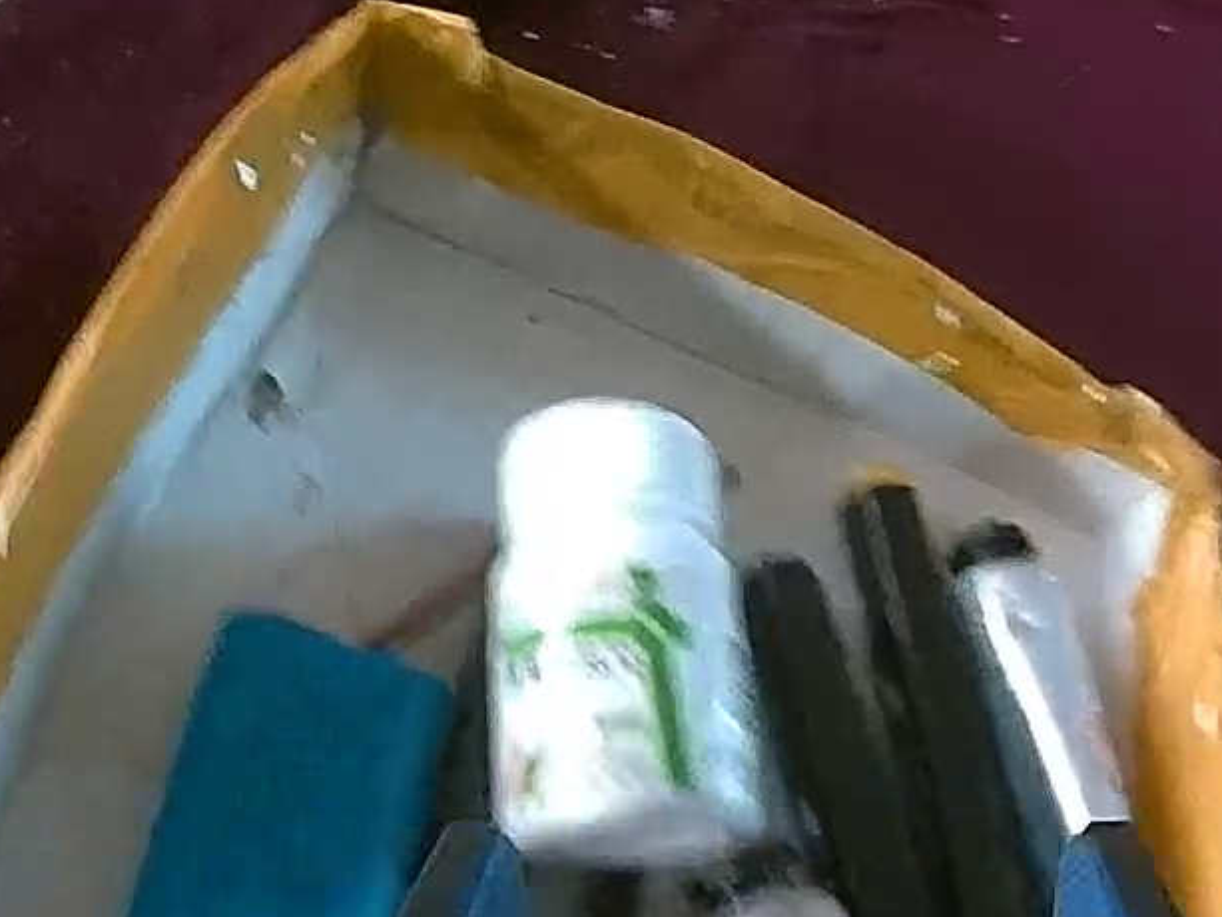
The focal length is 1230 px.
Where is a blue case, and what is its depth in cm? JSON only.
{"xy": [286, 854], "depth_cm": 14.2}
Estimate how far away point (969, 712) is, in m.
0.21
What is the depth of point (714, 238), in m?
0.21
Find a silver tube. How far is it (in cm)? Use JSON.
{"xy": [1033, 674], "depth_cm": 20.6}
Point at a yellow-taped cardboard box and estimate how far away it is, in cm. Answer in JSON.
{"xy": [36, 555], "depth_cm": 12.8}
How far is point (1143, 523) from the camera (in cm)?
24.0
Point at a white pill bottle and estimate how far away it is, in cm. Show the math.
Location: (614, 674)
Endpoints: (488, 669), (744, 617)
Size in pixels = √((744 − 488)² + (669 − 617)²) = 261 px
Actual size ≈ 3.4 cm
Distance = focal length × actual size / size in pixels = 1230 × 3.4 / 261 = 16.0 cm
